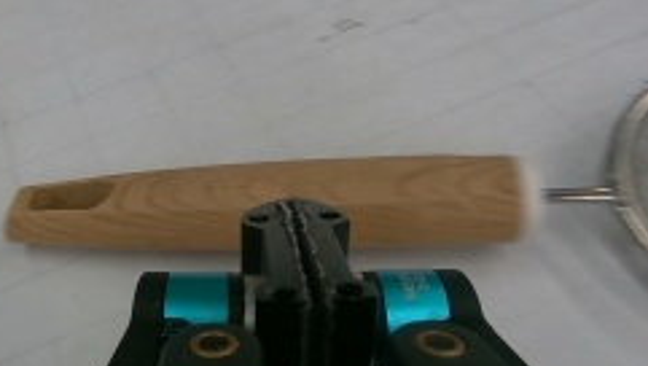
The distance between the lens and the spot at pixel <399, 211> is 0.13 m.
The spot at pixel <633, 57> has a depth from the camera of 0.18 m.
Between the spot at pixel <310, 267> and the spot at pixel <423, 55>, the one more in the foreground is the spot at pixel <310, 267>.
